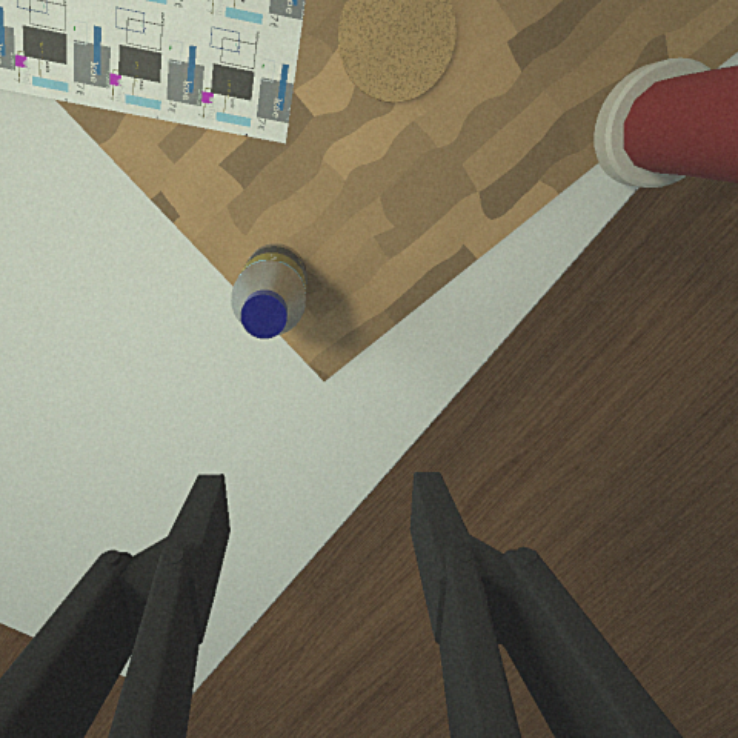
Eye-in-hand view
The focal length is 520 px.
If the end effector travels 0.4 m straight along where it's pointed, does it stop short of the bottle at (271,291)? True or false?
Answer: false
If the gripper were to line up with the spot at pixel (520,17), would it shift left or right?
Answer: right
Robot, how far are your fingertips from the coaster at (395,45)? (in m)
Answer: approx. 0.366 m
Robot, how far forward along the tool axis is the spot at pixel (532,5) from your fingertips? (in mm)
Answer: approx. 328 mm
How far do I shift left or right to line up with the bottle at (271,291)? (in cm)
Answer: left: 3.4 cm
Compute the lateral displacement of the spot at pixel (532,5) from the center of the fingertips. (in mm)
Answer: right: 153 mm
